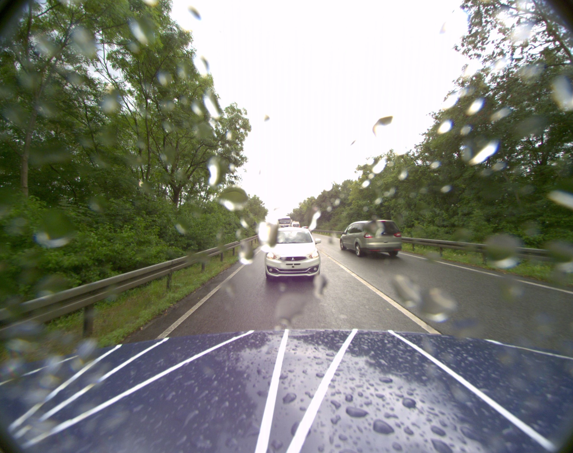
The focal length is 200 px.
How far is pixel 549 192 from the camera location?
24.5 ft

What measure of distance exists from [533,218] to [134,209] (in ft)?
55.7

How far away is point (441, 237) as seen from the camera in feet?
39.0

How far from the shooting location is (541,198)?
900 centimetres

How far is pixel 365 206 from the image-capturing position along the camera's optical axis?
1045 inches

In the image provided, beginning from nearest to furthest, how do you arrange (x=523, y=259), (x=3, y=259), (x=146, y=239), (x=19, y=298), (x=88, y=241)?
(x=19, y=298)
(x=3, y=259)
(x=88, y=241)
(x=523, y=259)
(x=146, y=239)

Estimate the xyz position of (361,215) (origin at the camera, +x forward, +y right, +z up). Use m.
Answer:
(28.00, 10.30, 1.81)

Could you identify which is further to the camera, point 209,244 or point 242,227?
point 242,227

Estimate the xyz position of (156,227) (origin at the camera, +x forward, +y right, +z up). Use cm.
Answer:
(840, -547, 5)

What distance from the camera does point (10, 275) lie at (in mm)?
3209

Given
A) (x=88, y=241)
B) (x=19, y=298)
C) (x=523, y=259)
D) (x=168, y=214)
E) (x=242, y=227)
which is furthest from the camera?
(x=242, y=227)

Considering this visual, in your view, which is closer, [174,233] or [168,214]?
[174,233]

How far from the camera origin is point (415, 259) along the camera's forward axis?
9102 mm

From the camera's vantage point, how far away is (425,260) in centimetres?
866

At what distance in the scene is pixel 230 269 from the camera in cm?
803

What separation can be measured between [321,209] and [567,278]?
41.4 metres

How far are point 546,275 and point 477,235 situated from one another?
4.19 meters

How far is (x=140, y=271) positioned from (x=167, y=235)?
2.70 m

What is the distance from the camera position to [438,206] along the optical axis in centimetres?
1402

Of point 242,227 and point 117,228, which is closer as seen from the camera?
point 117,228

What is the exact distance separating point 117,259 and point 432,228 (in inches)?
619

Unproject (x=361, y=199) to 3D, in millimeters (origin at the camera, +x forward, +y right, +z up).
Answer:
(27354, 9977, 3915)

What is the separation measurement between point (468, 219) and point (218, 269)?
13.1m
